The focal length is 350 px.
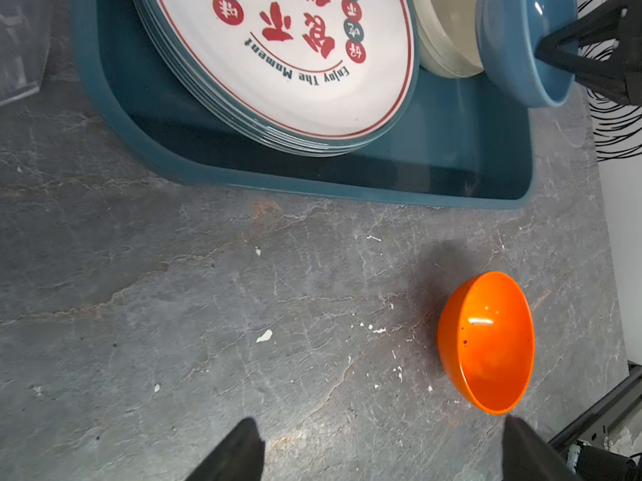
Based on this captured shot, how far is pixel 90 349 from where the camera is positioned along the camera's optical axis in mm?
211

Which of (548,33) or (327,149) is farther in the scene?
(548,33)

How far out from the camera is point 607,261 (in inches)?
21.16

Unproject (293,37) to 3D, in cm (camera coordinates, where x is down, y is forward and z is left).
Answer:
(-13.5, 25.4, 1.7)

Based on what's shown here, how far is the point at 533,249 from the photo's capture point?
42.8cm

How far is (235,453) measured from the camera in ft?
0.28

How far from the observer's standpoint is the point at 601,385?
0.48 meters

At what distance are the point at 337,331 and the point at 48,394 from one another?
0.16 m

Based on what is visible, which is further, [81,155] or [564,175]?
[564,175]

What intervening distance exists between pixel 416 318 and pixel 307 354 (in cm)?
11.2

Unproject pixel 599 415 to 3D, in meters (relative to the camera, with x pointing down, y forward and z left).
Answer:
(0.240, 0.455, -0.406)

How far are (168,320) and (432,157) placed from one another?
0.26m

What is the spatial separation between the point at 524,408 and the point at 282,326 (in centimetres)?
31.8

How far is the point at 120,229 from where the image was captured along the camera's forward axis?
223 millimetres

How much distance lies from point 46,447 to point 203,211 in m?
0.13

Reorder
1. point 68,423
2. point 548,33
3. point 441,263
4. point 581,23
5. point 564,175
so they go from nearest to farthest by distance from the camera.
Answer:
1. point 68,423
2. point 581,23
3. point 548,33
4. point 441,263
5. point 564,175

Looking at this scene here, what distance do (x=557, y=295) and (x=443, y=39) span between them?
0.36 m

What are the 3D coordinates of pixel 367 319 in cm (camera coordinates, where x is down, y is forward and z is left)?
(6.1, 29.3, -4.1)

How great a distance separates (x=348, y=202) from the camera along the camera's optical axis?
11.67 inches

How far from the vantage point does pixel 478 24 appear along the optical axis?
9.11 inches

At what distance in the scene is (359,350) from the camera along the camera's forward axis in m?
0.29

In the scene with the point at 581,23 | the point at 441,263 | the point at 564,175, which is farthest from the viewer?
the point at 564,175
